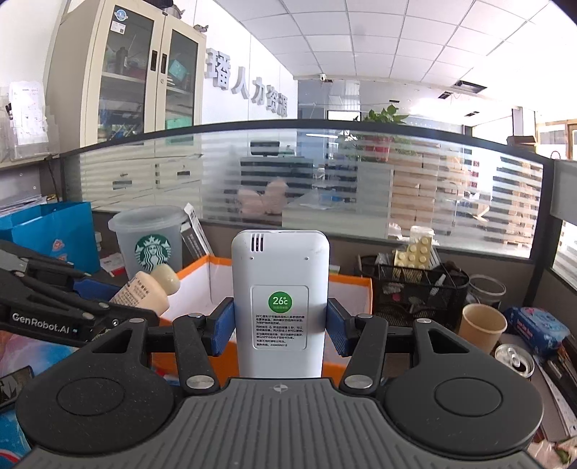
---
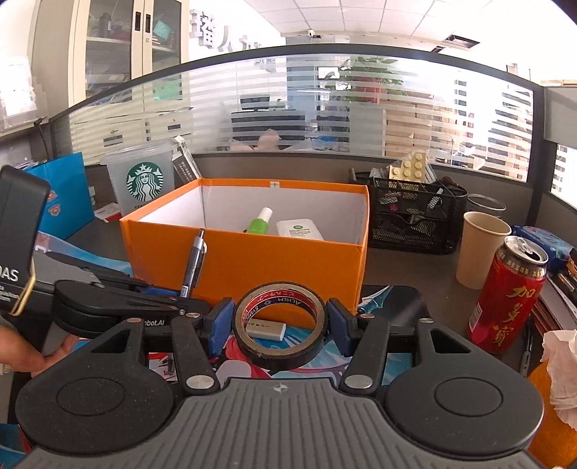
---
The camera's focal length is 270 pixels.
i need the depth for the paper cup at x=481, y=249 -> 27.6cm
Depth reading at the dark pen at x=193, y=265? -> 23.1cm
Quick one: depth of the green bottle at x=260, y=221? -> 36.6cm
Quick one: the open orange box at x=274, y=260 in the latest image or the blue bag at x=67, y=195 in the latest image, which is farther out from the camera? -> the blue bag
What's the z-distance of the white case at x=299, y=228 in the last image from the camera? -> 35.3cm
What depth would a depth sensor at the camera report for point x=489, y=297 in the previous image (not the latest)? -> 35.5cm
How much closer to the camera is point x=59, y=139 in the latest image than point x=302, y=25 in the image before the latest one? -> 163.2cm
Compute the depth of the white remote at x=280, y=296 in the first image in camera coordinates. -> 11.8cm
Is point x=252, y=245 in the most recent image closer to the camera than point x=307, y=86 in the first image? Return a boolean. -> true
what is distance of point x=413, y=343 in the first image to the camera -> 7.6cm
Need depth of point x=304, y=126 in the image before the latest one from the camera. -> 47.3cm
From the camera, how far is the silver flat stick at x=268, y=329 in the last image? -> 25.9cm
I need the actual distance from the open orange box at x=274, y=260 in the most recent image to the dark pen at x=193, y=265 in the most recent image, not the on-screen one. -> 7.3cm
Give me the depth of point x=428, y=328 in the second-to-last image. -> 7.7cm
